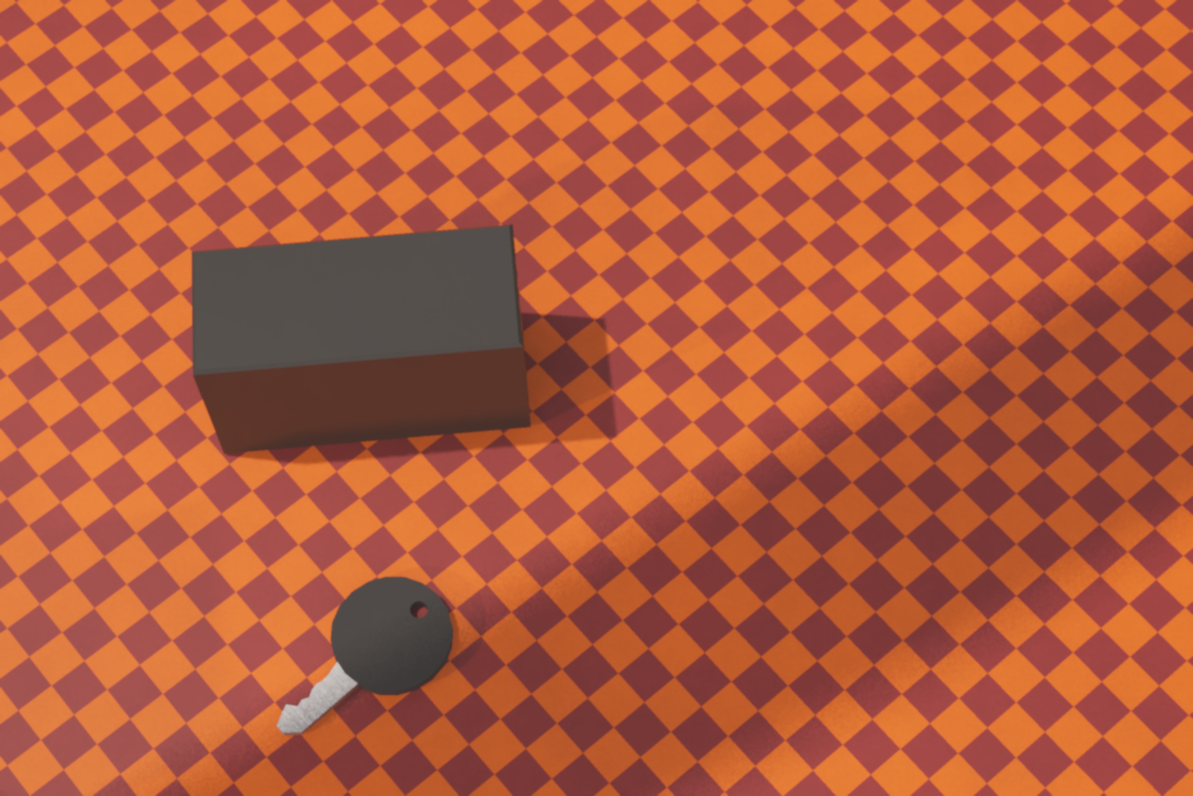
### Please report the distance between the lens and the box at pixel column 360, row 338. Tell me briefly.
Estimated at 487 mm.

### What's the depth to the key at pixel column 378, row 648? Tell me briefly.
498 mm.

### Compute the depth of the point at column 515, row 752 in camera coordinates. Tell me briefly.
490 mm.

